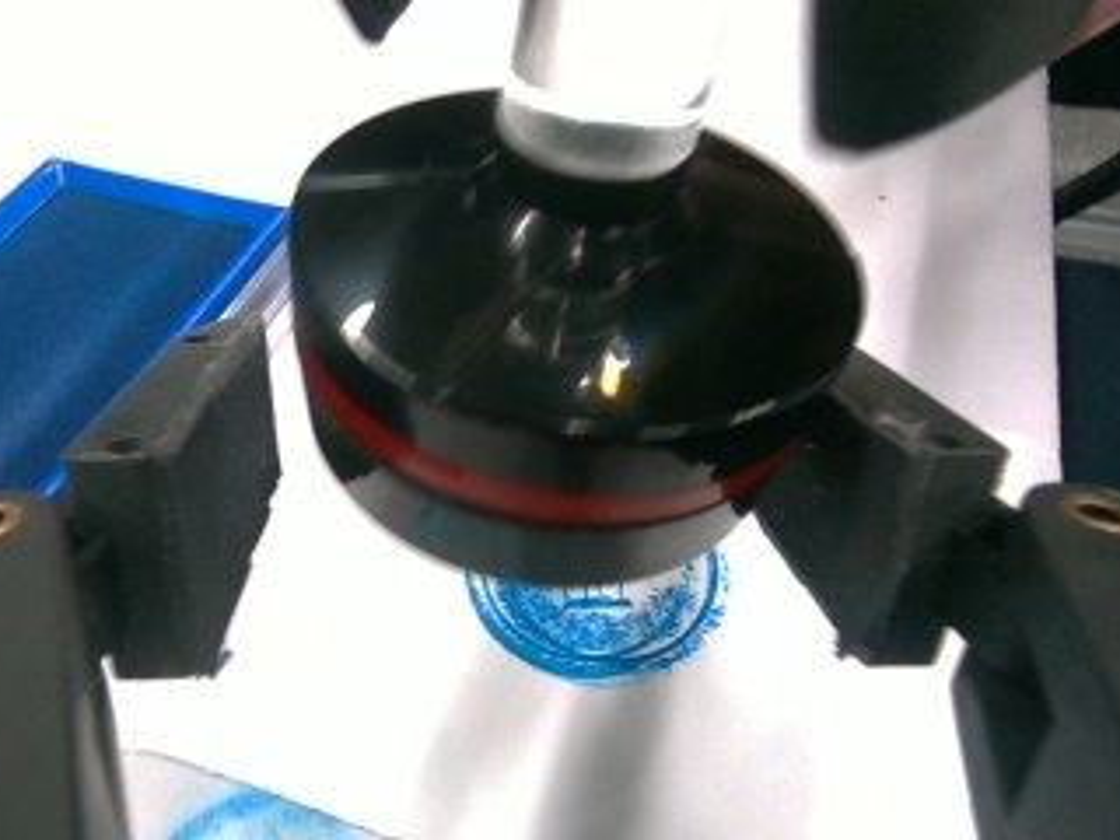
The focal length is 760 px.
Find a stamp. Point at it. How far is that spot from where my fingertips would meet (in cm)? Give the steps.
Where the fingertips would meet: pixel (496, 387), depth ≈ 10.8 cm
Stamp: pixel (600, 635), depth ≈ 13.6 cm
Ahead = object depth - fingertip depth = 13.6 - 10.8 = 2.8 cm
Right of the fingertips ≈ 2.0 cm
Down from the fingertips ≈ 4.3 cm
Straight-line distance = sqrt(ahead^2 + right^2 + down^2) = sqrt(2.8^2 + 2.0^2 + 4.3^2) = 5.5 cm
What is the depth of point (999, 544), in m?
0.064
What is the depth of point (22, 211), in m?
0.204
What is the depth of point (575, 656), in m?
0.135
